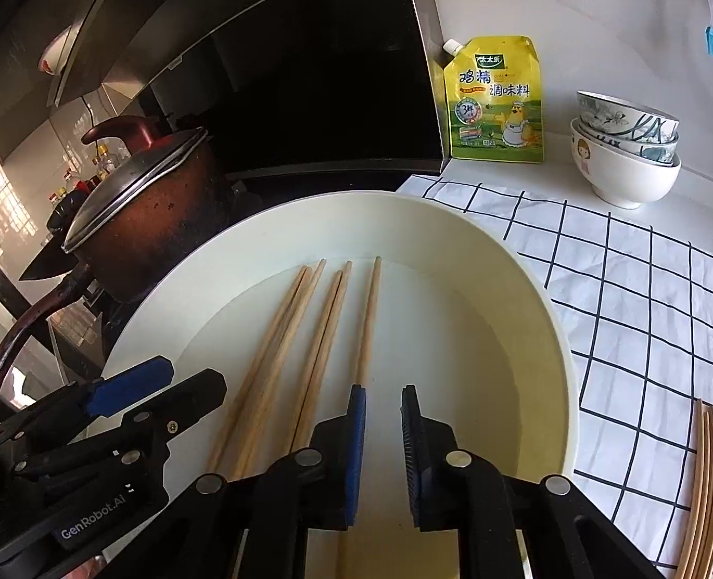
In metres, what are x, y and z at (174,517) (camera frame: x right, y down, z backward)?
(-0.043, 0.049, -0.049)

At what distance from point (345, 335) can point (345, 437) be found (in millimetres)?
122

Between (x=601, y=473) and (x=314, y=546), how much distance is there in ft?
0.537

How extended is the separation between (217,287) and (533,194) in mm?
311

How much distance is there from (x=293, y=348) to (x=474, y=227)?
0.137m

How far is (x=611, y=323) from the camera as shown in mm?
176

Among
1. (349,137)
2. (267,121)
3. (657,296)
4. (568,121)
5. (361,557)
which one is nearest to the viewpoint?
(361,557)

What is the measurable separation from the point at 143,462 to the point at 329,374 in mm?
130

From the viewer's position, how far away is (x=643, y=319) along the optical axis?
0.548ft

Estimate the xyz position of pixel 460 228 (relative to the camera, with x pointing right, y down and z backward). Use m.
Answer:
(0.058, -0.035, -0.171)

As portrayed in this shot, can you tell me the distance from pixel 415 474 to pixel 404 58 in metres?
0.381

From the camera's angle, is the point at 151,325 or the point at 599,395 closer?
the point at 599,395

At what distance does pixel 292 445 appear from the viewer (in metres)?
0.162

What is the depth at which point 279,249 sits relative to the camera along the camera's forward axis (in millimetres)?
256

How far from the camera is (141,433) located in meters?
0.085

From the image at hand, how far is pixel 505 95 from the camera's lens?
12.32 inches

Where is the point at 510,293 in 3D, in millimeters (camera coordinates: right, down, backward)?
(76, 1, -146)

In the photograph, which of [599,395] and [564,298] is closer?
[599,395]

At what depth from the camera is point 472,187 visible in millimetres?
308

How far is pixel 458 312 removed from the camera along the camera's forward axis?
7.56 inches

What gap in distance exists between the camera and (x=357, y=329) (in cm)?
20.6

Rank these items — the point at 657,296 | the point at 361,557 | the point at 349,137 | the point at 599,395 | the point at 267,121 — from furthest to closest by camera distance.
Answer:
the point at 267,121 > the point at 349,137 > the point at 657,296 > the point at 599,395 > the point at 361,557

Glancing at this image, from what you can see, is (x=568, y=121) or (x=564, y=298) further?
(x=568, y=121)
